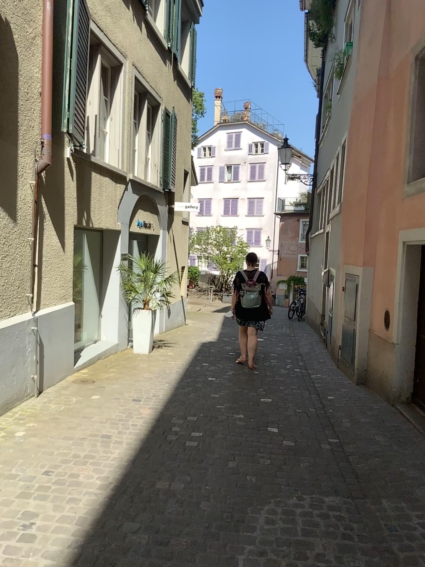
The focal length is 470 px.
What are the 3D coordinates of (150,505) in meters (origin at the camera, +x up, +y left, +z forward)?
(-1.27, 0.36, 2.70)

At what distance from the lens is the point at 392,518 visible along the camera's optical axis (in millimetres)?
2693

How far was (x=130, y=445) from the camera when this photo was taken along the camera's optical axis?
362 centimetres

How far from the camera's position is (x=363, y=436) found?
13.3ft

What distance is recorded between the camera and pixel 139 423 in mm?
4125

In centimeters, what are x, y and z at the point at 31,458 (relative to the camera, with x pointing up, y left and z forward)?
(-121, 125, 323)

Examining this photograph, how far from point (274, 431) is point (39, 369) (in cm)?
242

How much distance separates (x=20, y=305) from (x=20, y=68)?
2135mm

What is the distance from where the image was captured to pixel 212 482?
10.00 ft

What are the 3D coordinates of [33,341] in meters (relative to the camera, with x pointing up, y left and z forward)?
(-0.57, 1.75, 4.59)

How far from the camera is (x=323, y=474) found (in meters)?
3.29

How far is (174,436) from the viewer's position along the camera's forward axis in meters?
3.86

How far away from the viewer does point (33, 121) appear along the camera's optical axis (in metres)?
4.56

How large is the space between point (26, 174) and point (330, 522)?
3816 millimetres

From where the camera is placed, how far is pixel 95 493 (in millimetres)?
2812
